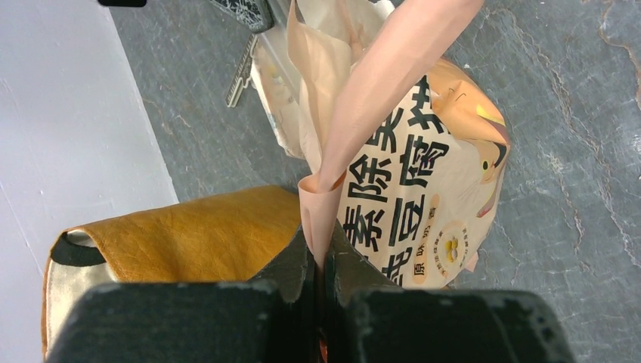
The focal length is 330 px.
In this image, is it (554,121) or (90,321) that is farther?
(554,121)

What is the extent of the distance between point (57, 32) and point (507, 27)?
2.242 ft

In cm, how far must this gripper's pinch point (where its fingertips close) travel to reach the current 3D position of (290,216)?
16.2

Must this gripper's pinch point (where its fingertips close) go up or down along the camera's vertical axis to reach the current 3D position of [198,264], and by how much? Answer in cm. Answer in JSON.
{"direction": "down", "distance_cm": 3.3}

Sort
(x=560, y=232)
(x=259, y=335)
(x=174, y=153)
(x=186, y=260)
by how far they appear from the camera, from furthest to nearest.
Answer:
(x=174, y=153) > (x=560, y=232) > (x=186, y=260) > (x=259, y=335)

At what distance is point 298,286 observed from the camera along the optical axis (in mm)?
74

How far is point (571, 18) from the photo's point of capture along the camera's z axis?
0.239 m

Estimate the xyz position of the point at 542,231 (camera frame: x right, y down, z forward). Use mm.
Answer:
(195, 44, 291)

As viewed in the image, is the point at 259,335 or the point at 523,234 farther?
the point at 523,234

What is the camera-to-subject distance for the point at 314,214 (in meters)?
0.100

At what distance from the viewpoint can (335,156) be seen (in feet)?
0.314

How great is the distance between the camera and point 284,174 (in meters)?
0.461

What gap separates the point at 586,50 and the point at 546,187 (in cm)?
11.0

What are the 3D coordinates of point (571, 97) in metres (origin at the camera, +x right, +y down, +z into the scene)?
(0.192, -0.067, 0.252)

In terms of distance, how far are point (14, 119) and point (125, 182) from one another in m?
0.178

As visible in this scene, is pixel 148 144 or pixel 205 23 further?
pixel 148 144

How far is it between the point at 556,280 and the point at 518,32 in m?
0.222

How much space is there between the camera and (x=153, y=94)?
0.599 meters

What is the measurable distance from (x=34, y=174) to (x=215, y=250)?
0.484 m

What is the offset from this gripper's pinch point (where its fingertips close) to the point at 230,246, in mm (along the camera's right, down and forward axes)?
(-65, 27, 82)

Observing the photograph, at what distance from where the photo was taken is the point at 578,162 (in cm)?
26.1

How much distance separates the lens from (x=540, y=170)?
0.913 ft

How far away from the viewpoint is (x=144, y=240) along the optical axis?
0.639 ft

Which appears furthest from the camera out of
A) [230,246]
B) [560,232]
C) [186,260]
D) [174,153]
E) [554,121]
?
[174,153]

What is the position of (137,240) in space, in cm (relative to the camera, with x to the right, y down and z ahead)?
(-11.1, 3.4, 19.1)

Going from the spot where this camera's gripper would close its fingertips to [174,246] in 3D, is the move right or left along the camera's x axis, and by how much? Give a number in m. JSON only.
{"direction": "left", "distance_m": 0.093}

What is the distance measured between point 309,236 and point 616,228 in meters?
0.284
